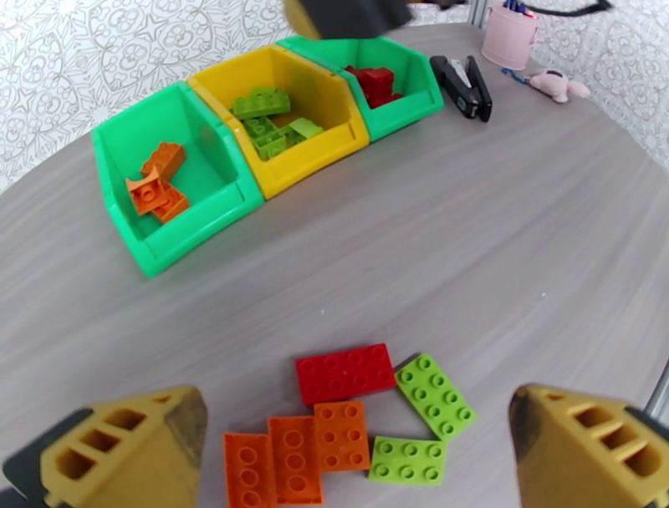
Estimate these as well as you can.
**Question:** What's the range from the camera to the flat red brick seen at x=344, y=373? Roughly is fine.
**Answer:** Close to 22cm.

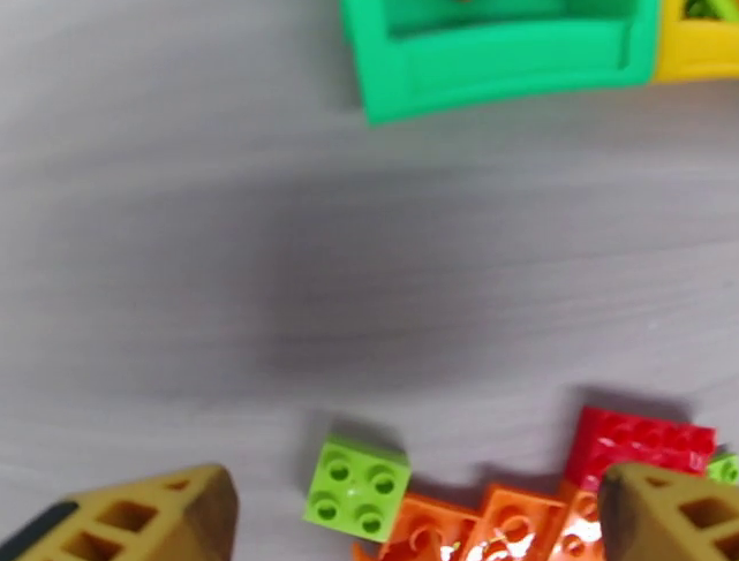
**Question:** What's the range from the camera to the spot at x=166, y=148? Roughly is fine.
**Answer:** Close to 19cm.

